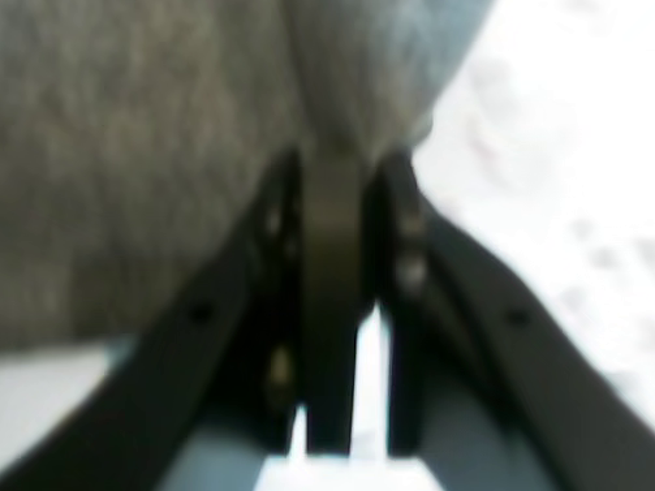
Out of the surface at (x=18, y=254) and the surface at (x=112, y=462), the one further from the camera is the surface at (x=18, y=254).
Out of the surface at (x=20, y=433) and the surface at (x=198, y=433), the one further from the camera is the surface at (x=20, y=433).
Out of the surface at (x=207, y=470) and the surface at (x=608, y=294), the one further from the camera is the surface at (x=608, y=294).
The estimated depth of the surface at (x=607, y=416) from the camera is 67 millimetres.
